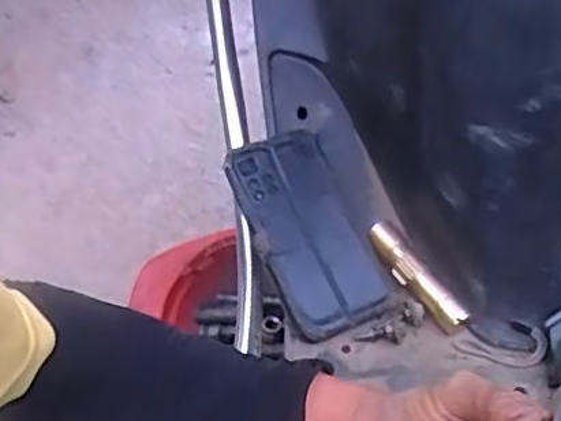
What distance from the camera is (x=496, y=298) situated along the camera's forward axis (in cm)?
58.1

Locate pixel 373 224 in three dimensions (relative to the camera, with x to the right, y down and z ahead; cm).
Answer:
(7.3, 1.1, 61.7)

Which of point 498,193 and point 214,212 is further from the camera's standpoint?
point 214,212

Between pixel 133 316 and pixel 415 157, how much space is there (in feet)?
0.814

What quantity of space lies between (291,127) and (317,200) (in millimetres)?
72

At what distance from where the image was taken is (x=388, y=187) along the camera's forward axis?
0.631 metres

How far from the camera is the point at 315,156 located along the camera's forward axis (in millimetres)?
630

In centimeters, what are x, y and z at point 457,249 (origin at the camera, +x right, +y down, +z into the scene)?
(13.4, 2.9, 59.2)

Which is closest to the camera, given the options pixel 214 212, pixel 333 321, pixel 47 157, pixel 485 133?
pixel 485 133

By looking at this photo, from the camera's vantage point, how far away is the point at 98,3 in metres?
1.608

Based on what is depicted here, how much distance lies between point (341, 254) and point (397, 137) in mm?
99

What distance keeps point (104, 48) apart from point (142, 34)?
0.089 m

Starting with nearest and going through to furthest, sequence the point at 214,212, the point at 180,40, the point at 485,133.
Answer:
the point at 485,133, the point at 214,212, the point at 180,40

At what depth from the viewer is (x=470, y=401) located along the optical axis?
370 mm

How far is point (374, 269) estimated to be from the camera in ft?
1.972

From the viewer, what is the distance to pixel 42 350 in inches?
16.45

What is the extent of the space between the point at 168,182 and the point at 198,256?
0.350m

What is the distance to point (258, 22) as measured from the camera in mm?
659

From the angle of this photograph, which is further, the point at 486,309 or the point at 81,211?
the point at 81,211

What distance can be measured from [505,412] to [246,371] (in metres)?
0.156

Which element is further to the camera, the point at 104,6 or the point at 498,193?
the point at 104,6

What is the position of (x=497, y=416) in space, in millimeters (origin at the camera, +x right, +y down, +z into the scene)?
(96, 90, 345)

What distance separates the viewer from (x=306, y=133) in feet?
2.070
